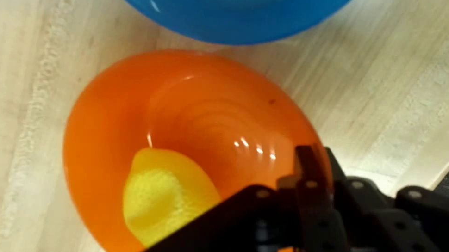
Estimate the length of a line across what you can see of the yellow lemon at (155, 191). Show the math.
Actual size ≈ 4.4 cm
Endpoints: (123, 213), (198, 164)
Apparent size = √((198 − 123)² + (213 − 164)²) = 90 px
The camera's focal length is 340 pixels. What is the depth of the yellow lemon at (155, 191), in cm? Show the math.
Depth = focal length × actual size ÷ apparent size = 340 × 4.4 ÷ 90 = 16.6 cm
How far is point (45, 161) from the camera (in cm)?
20.4
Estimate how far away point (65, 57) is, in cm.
18.1
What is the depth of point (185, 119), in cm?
18.0
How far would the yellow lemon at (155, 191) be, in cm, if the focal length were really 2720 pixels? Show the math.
Depth = focal length × actual size ÷ apparent size = 2720 × 4.4 ÷ 90 = 133.0 cm
